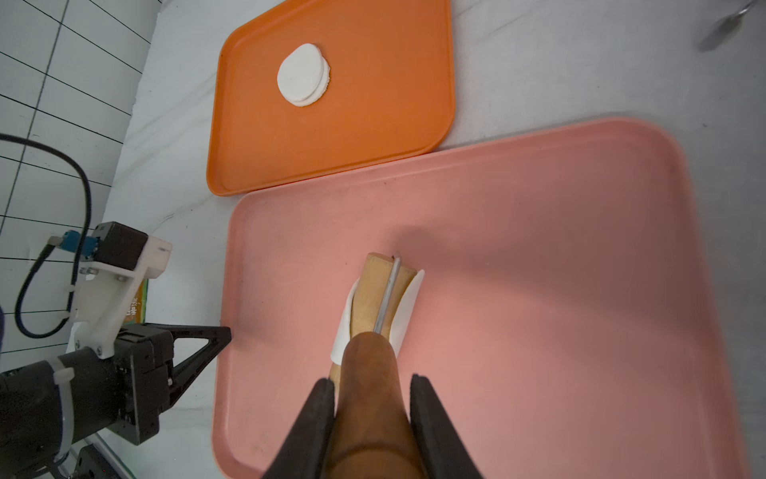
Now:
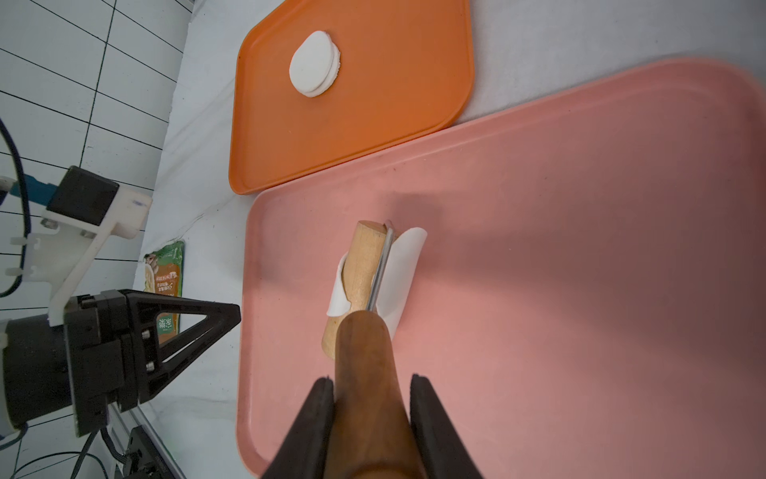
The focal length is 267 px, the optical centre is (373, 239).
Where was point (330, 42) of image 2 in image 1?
[320, 56]
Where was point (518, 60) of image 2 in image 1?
[495, 96]
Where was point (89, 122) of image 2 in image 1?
[36, 108]
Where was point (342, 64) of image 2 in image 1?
[331, 79]
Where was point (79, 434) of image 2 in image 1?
moved
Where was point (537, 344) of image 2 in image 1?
[509, 341]
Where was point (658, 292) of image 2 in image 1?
[603, 296]
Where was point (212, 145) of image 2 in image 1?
[186, 143]
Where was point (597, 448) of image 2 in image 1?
[557, 427]
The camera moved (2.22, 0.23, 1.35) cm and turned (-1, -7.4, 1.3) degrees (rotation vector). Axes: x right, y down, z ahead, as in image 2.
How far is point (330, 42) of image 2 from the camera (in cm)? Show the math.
Same point in image 1: (320, 56)
Lens distortion: small, but non-square pixels can throw off triangulation
Estimated depth ≈ 28.1 cm
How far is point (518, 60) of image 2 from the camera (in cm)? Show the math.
Same point in image 1: (495, 96)
Lens distortion: small, but non-square pixels can throw off triangulation
Estimated depth ≈ 19.0 cm
